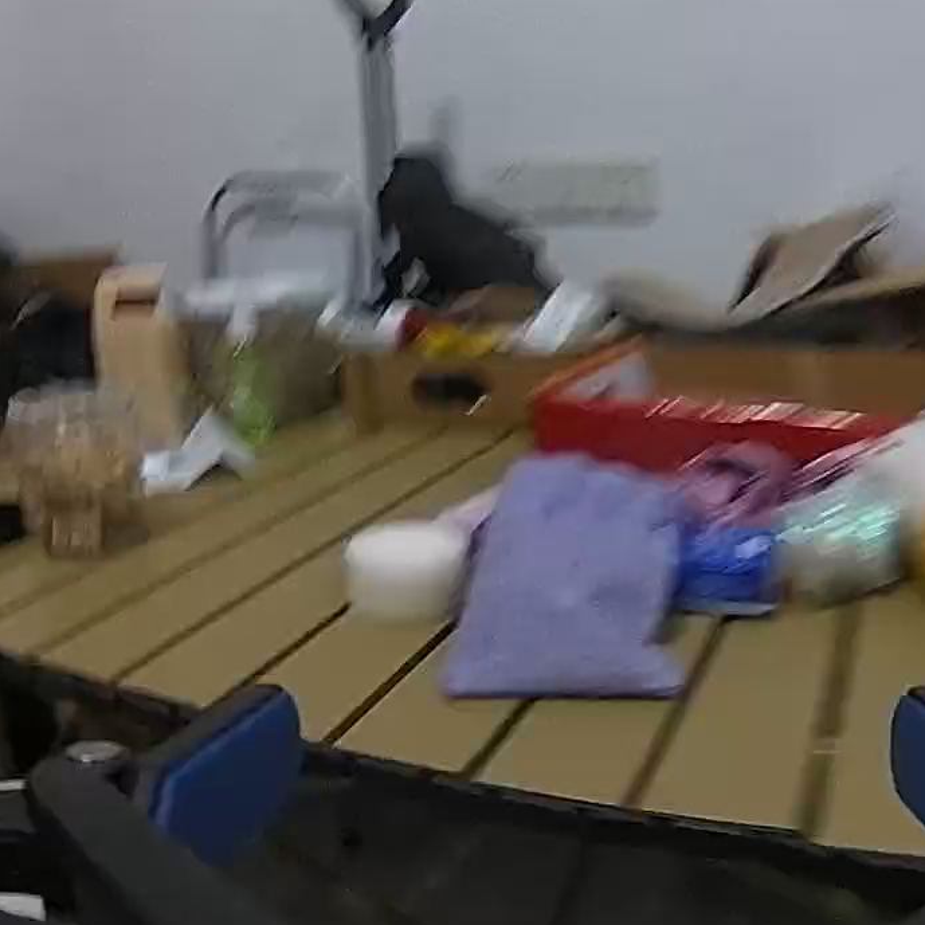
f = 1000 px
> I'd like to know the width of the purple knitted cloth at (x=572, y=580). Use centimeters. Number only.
8.9
